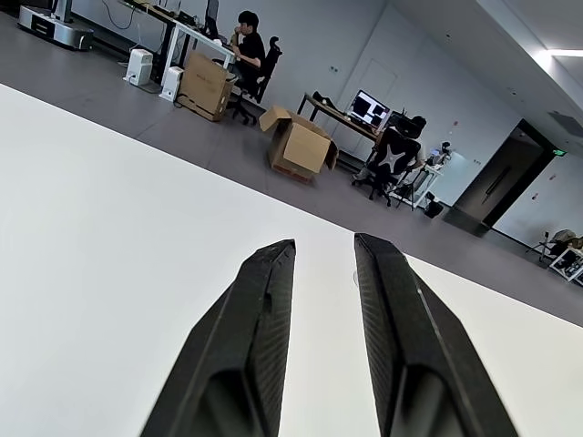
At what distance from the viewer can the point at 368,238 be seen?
0.284 feet

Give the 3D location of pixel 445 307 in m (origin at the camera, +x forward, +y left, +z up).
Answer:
(0.064, -0.034, -0.017)

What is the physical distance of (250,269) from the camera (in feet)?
0.237

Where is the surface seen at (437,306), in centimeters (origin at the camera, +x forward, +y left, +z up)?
(6.4, -3.2, -1.7)

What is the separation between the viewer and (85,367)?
0.165m

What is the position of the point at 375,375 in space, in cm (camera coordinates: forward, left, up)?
(6.9, -1.9, -3.6)

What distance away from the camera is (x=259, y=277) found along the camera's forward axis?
70mm

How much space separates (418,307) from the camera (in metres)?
0.062

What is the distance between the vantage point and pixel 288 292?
0.083 m

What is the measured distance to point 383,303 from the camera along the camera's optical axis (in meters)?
0.063

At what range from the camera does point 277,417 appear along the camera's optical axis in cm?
6.6

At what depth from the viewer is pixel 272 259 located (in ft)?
0.249
